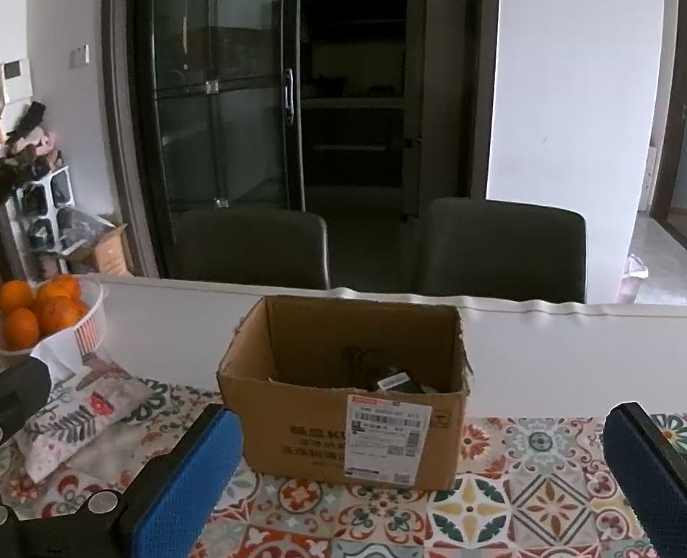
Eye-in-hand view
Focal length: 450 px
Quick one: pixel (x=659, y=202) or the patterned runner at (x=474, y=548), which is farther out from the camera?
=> Pixel (x=659, y=202) sits farther back.
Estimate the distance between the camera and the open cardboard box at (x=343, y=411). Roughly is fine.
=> Close to 39 cm.
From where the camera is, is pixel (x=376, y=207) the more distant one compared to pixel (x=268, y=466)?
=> yes
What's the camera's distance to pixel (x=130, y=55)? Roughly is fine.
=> Close to 160 cm.
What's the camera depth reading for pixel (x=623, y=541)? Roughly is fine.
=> 34 cm.
